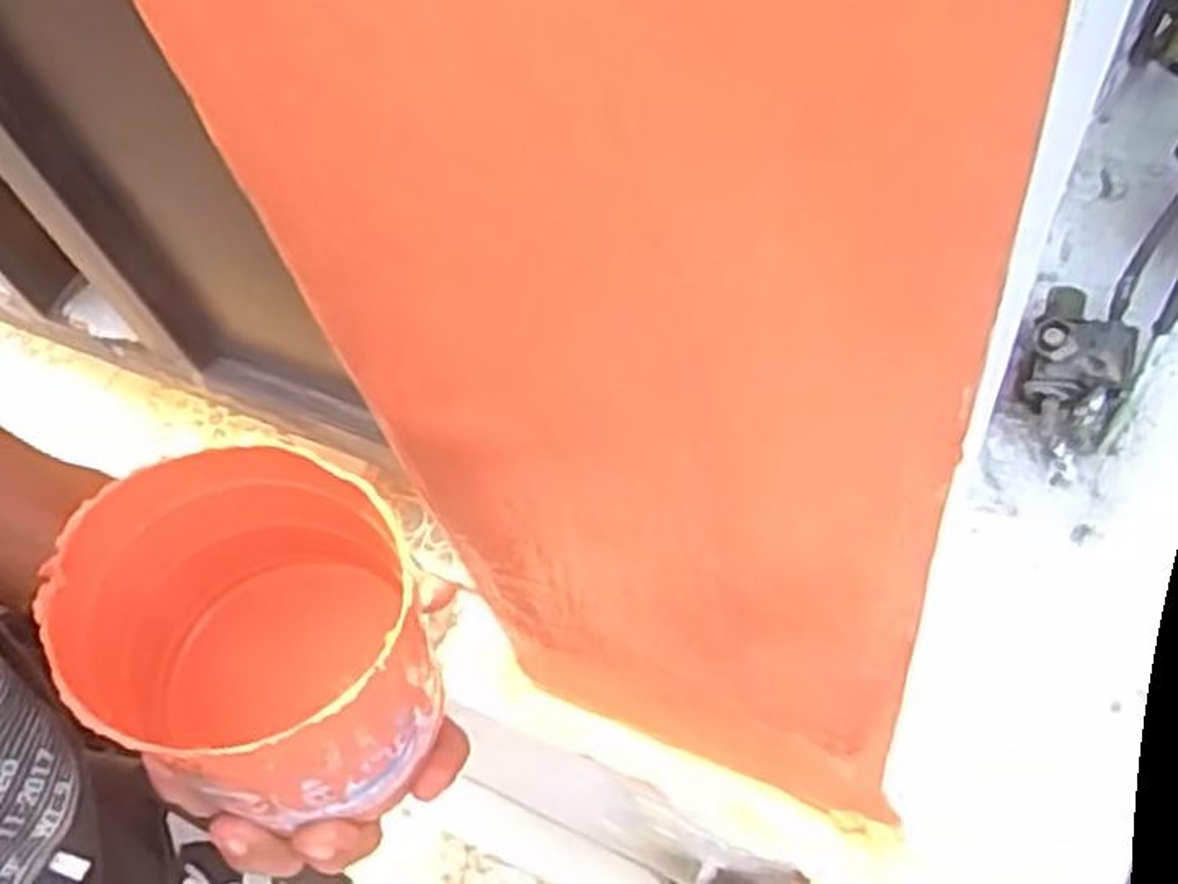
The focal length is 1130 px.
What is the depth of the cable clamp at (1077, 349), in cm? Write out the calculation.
Edge pixels: (1074, 287), (1074, 411)
Physical span: about 5.9 cm
Span in the image = 411 - 287 = 124 px
Distance from the camera = focal length * physical span / span in the image = 1130 * 5.9 / 124 = 53.8 cm
